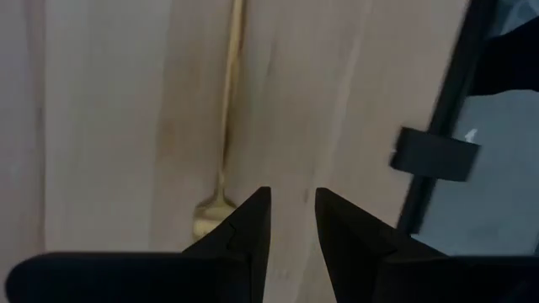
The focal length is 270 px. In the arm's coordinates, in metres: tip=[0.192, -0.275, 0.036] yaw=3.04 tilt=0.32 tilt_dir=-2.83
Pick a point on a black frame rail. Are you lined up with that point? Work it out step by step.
Black frame rail: pixel (438, 126)
Going straight down, the gripper lands at: (265, 170)
Offset right in the picture: about 0.114 m
Offset up in the picture: about 0.021 m
Picture right, in the arm's axes = (cos(yaw), sin(yaw)) = (cos(3.04), sin(3.04)) = (-0.995, 0.101)
Picture up, in the arm's axes = (-sin(yaw), cos(yaw)) = (-0.101, -0.995)
Move = offset right * picture right + offset up * picture up = 0.114 * (-0.995, 0.101) + 0.021 * (-0.101, -0.995) = (-0.116, -0.009) m
Target = tip + move = (0.192, -0.275) + (-0.116, -0.009) = (0.076, -0.284) m
Length of the move = sqrt((-0.116)^2 + (-0.009)^2) = 0.116 m
Lined up (within 0.02 m)? 0.116 >= 0.02, so no
